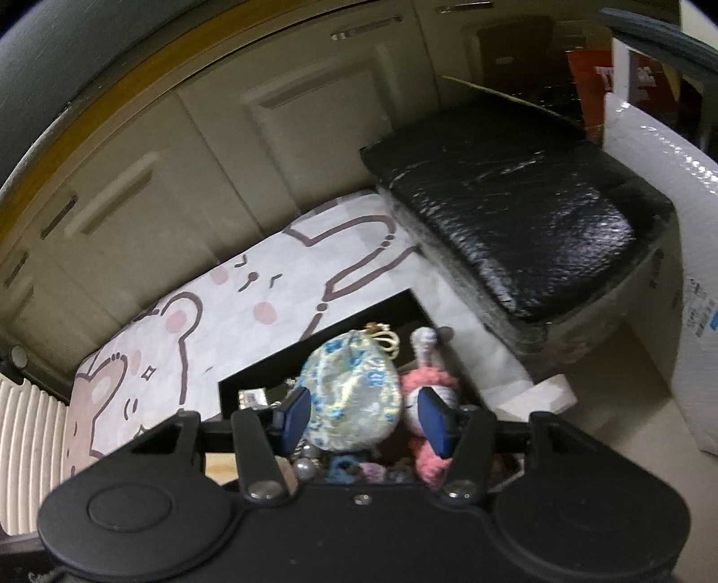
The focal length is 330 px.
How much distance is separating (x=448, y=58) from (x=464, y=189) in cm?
27.8

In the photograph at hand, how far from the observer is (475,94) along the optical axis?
0.451 metres

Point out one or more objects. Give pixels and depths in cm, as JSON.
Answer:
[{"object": "blue-and-silver pouch", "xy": [350, 398], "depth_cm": 23.8}, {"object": "bear-print rug", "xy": [202, 332], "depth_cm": 44.0}, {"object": "pink knitted doll", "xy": [428, 376], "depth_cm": 25.0}, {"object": "black-wrapped block", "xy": [515, 202], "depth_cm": 29.6}]

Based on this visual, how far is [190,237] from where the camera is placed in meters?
0.484

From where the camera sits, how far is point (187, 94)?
327mm

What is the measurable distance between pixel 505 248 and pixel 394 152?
0.226 metres

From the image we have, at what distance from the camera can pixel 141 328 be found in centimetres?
49.5

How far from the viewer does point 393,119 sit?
1.508 ft

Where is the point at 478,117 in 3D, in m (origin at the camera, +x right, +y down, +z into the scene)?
(0.158, -0.273, 0.395)

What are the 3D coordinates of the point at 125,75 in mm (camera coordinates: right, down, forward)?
(-294, -287, 248)

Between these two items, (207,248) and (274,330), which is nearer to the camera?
(274,330)

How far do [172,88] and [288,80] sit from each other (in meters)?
0.162

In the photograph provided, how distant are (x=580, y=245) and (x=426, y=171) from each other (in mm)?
200

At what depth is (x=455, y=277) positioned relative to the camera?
1.081 ft

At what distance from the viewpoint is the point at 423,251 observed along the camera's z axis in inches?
15.45

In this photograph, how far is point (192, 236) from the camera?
484 mm

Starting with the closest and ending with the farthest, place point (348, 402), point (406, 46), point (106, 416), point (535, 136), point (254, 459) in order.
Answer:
point (254, 459) → point (348, 402) → point (535, 136) → point (406, 46) → point (106, 416)

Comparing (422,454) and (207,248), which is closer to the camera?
(422,454)
